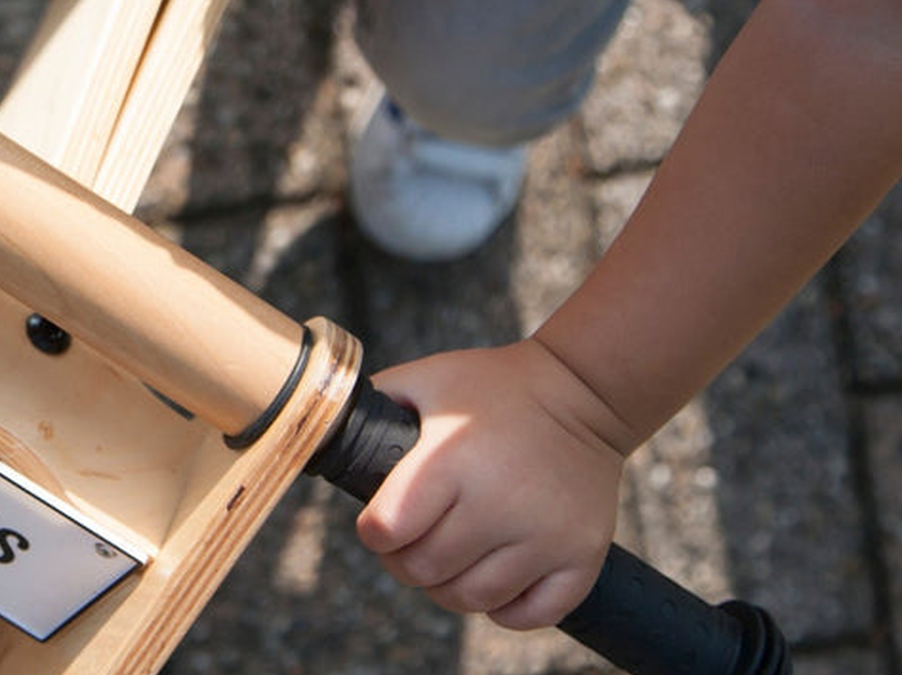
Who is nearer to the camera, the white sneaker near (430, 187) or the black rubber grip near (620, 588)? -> black rubber grip
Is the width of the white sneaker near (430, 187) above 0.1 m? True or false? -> False.
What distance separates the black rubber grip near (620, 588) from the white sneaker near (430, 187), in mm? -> 430
